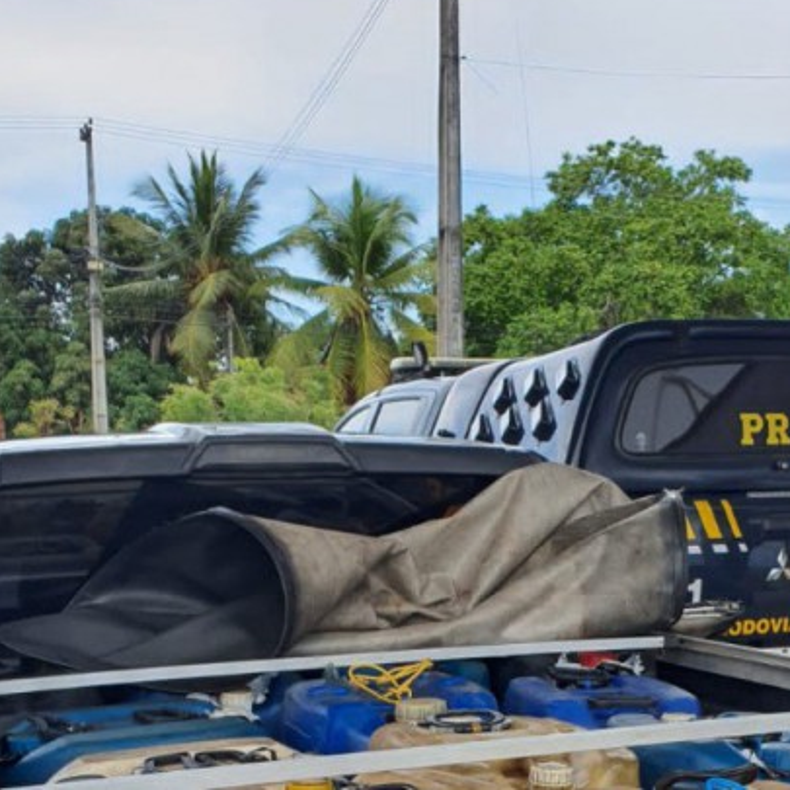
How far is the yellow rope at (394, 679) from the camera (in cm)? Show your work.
Edges: (344, 674), (432, 668)
Real span ≈ 18.2 cm
Span in pixels = √((432 − 344)² + (674 − 668)²) = 88 px
Focal length ≈ 1360 px
Distance = focal length × real span / span in pixels = 1360 × 18.2 / 88 = 281.3 cm
